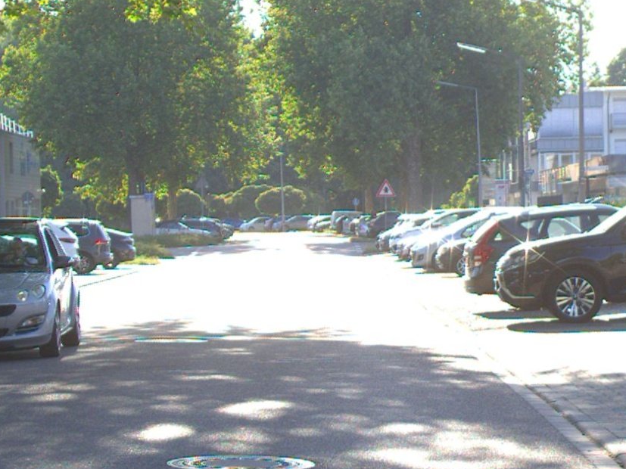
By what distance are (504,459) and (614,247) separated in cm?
1759

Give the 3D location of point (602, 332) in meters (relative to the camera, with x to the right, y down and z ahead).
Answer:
(3.32, 1.12, 29.67)

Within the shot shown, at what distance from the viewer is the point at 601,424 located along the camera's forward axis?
18.1 m

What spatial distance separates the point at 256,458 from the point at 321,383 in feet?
21.5

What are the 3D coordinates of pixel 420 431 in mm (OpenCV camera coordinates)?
(733, 1333, 17631)

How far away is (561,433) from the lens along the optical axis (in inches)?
690

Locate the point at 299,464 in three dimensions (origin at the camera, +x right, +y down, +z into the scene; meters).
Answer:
(-0.08, 1.36, 15.44)

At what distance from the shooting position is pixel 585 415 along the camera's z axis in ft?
62.8

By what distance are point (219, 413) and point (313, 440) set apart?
2.08m

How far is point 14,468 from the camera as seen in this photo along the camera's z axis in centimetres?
1509

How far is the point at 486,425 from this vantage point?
18.0 m

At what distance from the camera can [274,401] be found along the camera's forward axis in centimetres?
2009

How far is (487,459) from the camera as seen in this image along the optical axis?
1572cm

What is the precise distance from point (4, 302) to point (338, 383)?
20.1 ft

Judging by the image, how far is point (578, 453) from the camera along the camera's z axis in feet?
53.0

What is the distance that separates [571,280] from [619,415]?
14732 mm

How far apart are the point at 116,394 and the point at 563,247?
1357cm

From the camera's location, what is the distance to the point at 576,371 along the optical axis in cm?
2355
